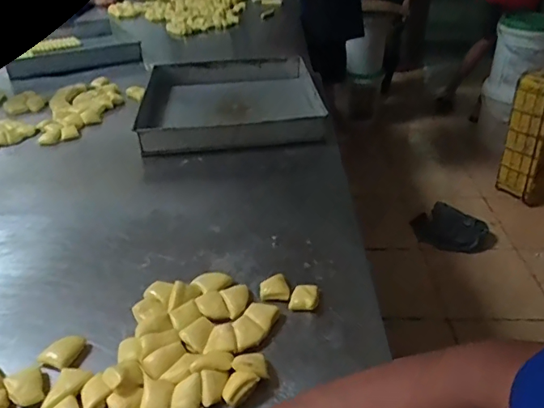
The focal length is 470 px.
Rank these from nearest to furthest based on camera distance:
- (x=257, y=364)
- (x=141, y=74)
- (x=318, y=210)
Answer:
(x=257, y=364) < (x=318, y=210) < (x=141, y=74)

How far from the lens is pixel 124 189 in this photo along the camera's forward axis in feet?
3.00

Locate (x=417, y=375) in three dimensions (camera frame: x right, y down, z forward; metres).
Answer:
(0.096, 0.113, 0.311)

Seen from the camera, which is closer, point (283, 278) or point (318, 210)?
point (283, 278)

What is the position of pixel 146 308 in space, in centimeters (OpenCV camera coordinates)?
(-16.3, 13.5, 61.4)

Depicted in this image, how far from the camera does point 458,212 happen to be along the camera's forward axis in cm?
224.5

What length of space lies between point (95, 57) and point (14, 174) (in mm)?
684

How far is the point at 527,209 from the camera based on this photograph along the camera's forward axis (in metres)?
2.24

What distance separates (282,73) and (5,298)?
0.97 metres

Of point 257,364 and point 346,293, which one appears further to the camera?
point 346,293

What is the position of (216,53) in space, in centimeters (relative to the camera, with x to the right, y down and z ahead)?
(-22.9, -62.4, 194.7)

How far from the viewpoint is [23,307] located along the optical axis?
64.3 cm

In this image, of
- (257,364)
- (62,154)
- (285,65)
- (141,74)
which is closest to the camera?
(257,364)

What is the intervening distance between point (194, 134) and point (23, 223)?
1.179 ft

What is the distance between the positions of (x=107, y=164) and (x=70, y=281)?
361mm

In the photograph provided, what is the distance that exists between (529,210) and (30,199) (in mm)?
2212

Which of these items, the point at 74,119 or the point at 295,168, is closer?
the point at 295,168

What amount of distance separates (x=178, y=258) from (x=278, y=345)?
227mm

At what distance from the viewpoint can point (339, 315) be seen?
0.62 m

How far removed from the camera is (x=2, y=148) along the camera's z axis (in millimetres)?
1038

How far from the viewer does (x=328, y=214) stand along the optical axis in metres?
0.78

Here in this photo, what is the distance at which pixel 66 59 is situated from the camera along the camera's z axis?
1.48 meters

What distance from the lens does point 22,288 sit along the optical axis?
67.3 centimetres
